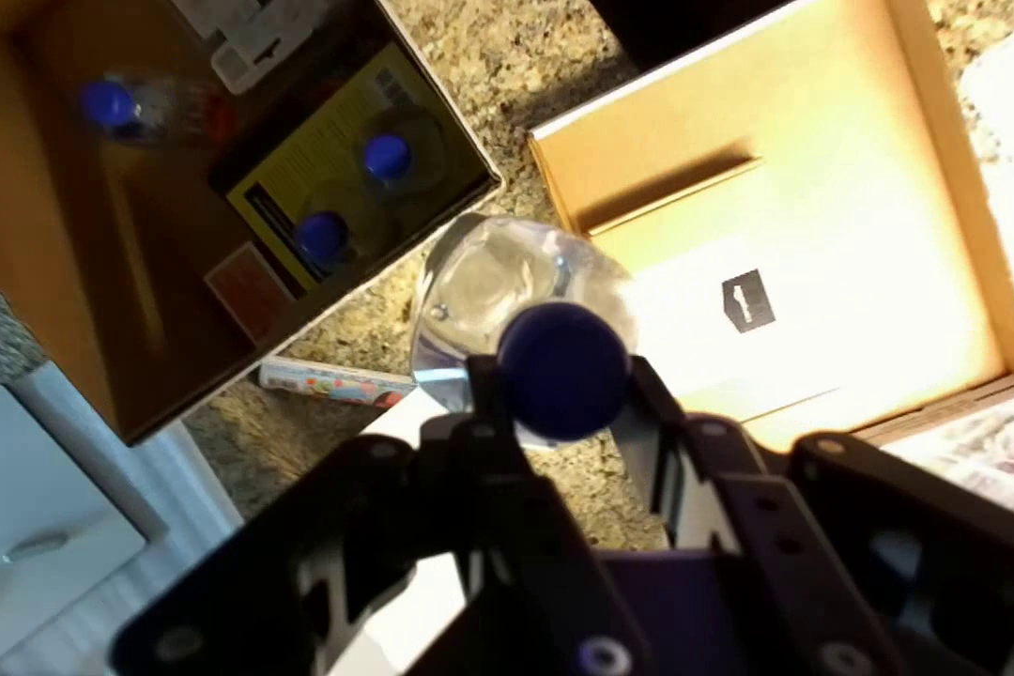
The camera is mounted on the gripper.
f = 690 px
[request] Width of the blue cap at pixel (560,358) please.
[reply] ~2.9 cm
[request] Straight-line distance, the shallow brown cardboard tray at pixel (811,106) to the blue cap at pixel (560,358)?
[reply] ~58.1 cm
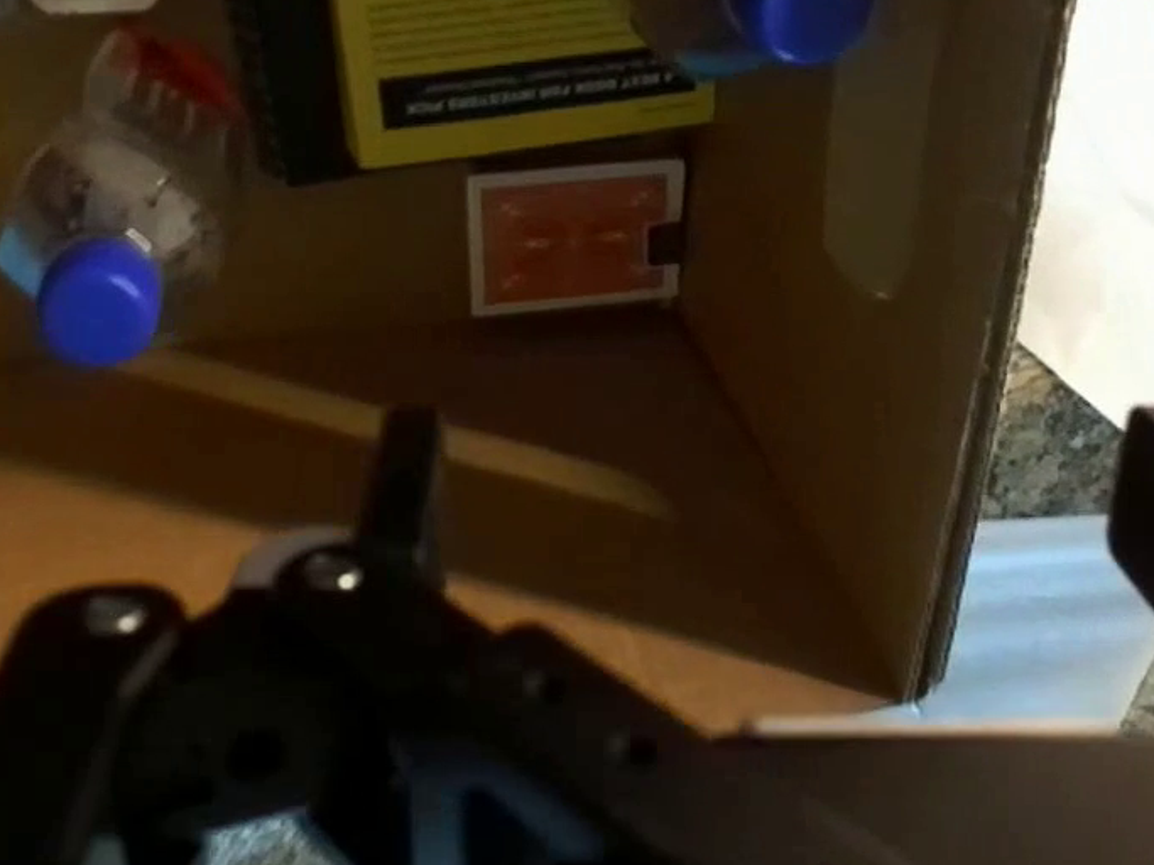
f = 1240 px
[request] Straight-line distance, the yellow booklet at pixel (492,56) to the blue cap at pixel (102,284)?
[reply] ~18.8 cm
